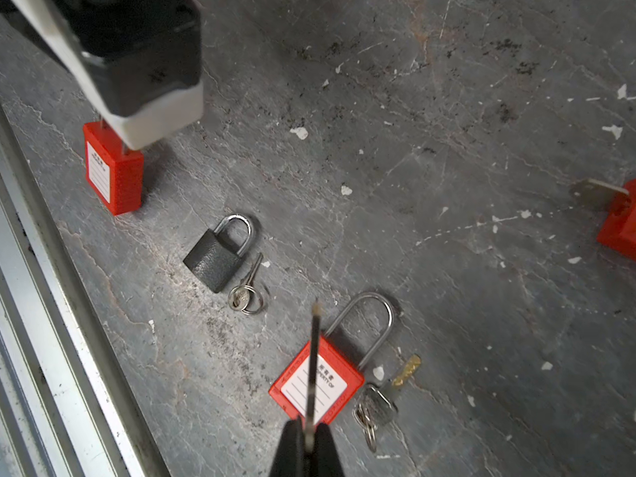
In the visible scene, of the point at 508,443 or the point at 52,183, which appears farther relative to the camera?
the point at 52,183

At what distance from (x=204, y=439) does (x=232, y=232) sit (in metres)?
0.130

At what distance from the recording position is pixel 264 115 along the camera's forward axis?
0.246 meters

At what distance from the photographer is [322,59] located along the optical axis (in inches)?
9.72

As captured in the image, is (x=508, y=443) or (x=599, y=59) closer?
(x=508, y=443)

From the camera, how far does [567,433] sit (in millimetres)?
195

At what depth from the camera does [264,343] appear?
0.725ft

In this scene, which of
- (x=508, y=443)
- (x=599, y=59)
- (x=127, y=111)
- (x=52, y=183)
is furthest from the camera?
(x=52, y=183)

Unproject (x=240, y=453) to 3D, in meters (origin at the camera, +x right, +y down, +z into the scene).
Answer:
(-0.050, 0.130, 0.212)

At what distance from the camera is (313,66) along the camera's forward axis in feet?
0.810

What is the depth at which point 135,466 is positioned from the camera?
8.62 inches

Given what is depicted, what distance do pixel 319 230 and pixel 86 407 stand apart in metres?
0.200

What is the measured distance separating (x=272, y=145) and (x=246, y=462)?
19.9 cm

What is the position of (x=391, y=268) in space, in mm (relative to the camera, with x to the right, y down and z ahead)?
(47, 19, 220)

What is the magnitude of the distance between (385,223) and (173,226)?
0.149m

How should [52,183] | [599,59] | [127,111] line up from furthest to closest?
[52,183]
[599,59]
[127,111]

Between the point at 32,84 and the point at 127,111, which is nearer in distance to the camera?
the point at 127,111

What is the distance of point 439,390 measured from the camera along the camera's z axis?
0.674ft

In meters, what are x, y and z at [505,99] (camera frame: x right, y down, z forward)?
(0.123, -0.086, 0.228)

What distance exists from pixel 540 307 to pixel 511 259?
0.031 m

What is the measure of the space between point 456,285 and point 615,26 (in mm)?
188

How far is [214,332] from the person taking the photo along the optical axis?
0.226m

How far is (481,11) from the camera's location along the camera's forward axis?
23.9cm
